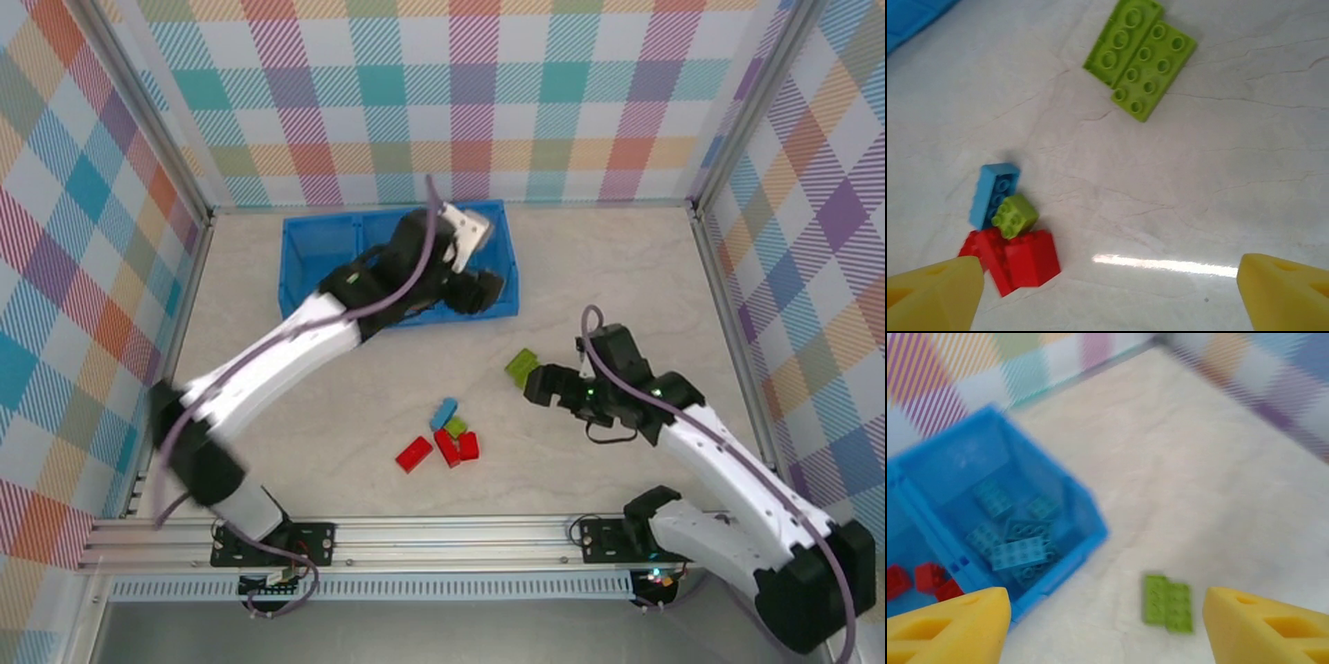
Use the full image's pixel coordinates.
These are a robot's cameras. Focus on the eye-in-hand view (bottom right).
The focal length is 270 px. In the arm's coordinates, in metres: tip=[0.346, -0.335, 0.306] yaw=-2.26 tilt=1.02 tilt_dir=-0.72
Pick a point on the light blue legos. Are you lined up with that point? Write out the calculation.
Light blue legos: at (1014, 536)
Going straight down, the gripper lands at: (1093, 650)
Gap right in the image ≈ -0.112 m
Gap up in the image ≈ 0.139 m
Image right, in the arm's axes = (cos(yaw), sin(yaw)) = (cos(-2.26), sin(-2.26)) = (-0.636, -0.772)
Image up, in the arm's axes = (-sin(yaw), cos(yaw)) = (0.772, -0.636)
Move = gap right × image right + gap up × image up = -0.112 × (-0.636, -0.772) + 0.139 × (0.772, -0.636) = (0.179, -0.002) m
Goal = tip + move = (0.346, -0.335) + (0.179, -0.002) = (0.525, -0.337) m
Length of the move = √(0.179² + (-0.002)²) = 0.179 m
Lined up (within 0.02 m)? 0.179 ≥ 0.02, so no
